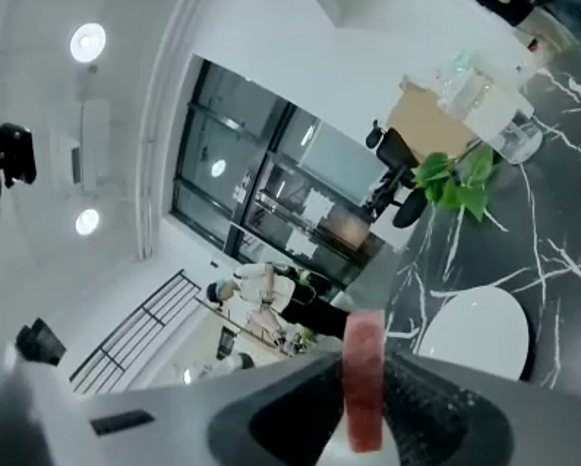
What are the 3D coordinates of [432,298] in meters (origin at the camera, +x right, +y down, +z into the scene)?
(0.222, 0.107, 0.294)

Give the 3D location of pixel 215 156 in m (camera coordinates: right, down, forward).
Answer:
(-1.486, -1.470, 4.336)

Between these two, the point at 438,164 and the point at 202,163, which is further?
the point at 202,163

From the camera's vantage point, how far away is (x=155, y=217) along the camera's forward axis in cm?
500.9

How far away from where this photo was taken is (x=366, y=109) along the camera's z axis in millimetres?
2607

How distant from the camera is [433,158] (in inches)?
18.66

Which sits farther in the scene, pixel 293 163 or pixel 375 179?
pixel 293 163

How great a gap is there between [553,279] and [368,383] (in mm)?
201

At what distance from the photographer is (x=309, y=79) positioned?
2.750 metres

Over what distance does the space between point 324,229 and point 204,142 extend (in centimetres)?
289.7

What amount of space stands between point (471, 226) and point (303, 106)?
3220mm

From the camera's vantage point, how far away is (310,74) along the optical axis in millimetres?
2707

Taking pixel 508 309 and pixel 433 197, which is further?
pixel 433 197

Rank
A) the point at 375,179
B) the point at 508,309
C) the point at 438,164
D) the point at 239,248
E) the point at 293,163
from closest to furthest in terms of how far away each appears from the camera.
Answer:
the point at 508,309 → the point at 438,164 → the point at 375,179 → the point at 293,163 → the point at 239,248

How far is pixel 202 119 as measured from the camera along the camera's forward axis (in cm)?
410.5

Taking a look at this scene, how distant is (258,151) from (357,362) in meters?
4.005

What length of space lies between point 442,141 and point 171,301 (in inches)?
233.31

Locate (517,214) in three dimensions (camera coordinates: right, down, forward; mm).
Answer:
(290, -29, 190)

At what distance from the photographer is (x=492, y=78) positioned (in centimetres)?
20.3

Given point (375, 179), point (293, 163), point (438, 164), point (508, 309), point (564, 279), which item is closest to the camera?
point (564, 279)

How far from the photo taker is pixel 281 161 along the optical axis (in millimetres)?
3719

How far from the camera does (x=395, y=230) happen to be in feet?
8.472

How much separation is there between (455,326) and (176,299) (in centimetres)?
570.4
